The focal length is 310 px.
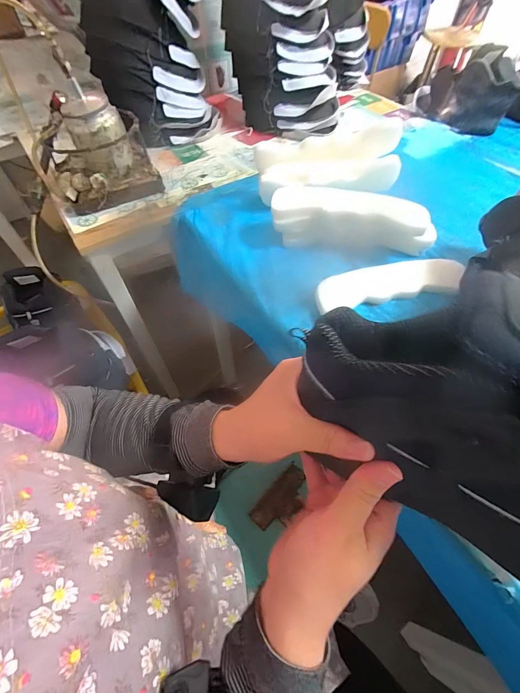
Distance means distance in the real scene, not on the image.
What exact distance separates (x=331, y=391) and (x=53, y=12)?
151.5 centimetres

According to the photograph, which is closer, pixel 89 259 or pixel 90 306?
pixel 89 259

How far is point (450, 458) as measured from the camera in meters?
0.177

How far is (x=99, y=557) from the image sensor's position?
9.12 inches

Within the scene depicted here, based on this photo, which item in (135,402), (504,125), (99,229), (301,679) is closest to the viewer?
(301,679)

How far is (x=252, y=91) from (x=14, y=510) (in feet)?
3.419

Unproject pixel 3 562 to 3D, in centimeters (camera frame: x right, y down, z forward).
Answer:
(-14.9, 12.5, 18.1)

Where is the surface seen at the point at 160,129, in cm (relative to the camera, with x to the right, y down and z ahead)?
(-25.4, -55.3, 80.3)

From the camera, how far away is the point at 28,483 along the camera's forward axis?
0.217 m

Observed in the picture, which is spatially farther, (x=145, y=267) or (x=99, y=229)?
(x=145, y=267)

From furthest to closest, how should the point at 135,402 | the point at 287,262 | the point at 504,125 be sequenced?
1. the point at 504,125
2. the point at 287,262
3. the point at 135,402

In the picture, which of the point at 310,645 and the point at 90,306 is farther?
the point at 90,306

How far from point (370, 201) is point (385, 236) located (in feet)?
0.224

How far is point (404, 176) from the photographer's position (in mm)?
769

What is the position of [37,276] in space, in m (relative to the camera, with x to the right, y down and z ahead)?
(-0.578, -0.183, 0.815)

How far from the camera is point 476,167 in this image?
31.25 inches

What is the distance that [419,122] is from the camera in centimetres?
91.5

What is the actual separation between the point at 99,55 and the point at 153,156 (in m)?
0.202

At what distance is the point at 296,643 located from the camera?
194 mm

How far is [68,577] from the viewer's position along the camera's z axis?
0.682 ft

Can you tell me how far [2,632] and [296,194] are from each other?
62.8 cm

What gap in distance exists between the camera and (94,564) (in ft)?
0.743
